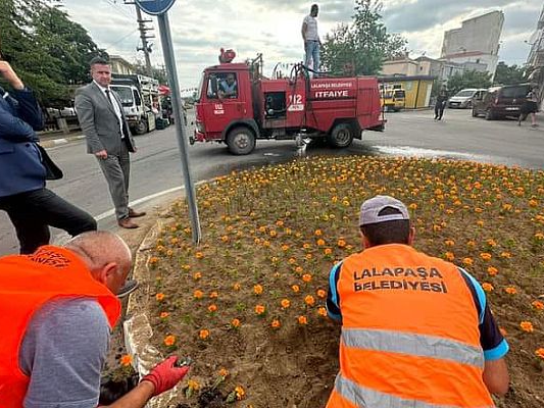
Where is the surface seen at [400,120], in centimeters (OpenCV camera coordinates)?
(789, -510, 1847)

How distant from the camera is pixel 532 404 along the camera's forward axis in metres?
1.60

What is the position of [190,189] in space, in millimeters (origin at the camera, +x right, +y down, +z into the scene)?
(-847, -155, 3170)

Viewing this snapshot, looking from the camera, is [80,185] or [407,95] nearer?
[80,185]

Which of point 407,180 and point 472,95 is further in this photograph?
point 472,95

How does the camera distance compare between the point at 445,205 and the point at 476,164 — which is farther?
the point at 476,164

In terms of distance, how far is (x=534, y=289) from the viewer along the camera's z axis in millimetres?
2364

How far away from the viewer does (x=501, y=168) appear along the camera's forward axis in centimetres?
543

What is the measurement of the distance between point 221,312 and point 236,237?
1.19 m

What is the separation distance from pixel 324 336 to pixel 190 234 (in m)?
2.10

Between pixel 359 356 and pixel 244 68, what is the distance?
28.8 ft

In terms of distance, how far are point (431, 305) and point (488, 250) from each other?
232 centimetres

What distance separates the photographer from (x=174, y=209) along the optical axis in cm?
450

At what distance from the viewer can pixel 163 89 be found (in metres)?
31.7

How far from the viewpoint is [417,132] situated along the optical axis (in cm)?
1279

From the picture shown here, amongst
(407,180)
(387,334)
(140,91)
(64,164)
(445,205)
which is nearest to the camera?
(387,334)

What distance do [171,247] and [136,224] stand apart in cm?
118

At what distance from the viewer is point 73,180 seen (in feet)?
23.0

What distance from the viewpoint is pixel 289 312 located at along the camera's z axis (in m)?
2.30

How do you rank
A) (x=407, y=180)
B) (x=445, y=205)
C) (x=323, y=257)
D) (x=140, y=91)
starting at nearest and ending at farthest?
(x=323, y=257), (x=445, y=205), (x=407, y=180), (x=140, y=91)

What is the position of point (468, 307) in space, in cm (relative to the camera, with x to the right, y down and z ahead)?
(76, 40, 115)

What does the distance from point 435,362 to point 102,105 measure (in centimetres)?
403

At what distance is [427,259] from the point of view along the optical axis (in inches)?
50.4
